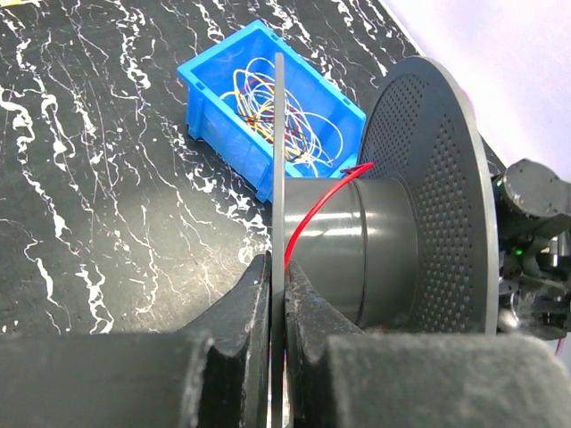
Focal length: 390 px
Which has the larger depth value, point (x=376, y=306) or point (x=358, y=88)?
Point (x=358, y=88)
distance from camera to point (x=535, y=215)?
13 inches
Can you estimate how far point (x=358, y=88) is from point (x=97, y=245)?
20 inches
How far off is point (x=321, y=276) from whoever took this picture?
7 inches
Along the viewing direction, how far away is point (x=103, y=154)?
20 inches
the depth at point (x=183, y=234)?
20 inches
